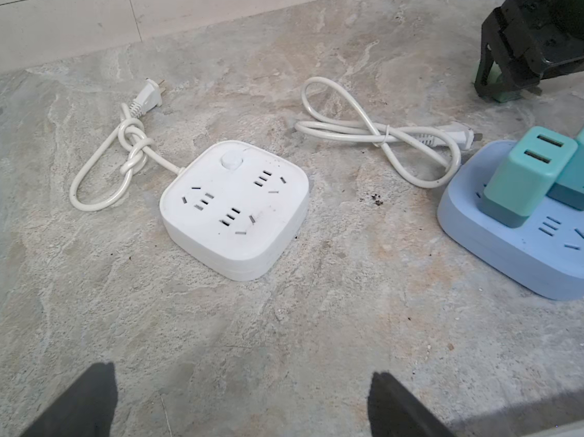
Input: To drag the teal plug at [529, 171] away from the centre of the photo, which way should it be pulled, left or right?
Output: right
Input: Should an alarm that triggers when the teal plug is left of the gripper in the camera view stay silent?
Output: yes
